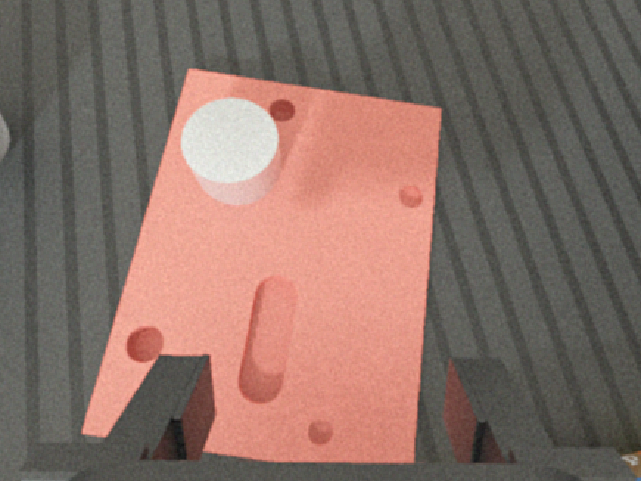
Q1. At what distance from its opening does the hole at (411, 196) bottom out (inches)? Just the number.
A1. 0.2

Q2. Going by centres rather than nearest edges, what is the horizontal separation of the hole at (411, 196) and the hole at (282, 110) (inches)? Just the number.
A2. 3.3

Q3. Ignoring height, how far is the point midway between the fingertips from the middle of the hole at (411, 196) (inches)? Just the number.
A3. 3.9

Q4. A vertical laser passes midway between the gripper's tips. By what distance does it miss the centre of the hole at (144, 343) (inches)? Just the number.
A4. 3.2

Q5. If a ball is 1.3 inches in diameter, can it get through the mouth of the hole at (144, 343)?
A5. no

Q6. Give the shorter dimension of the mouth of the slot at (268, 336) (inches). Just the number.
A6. 0.8

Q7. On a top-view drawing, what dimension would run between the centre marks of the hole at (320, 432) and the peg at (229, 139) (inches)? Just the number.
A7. 5.2

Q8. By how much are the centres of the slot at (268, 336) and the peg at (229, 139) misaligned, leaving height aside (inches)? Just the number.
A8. 3.5

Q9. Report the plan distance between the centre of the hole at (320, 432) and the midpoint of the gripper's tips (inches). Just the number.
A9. 0.8

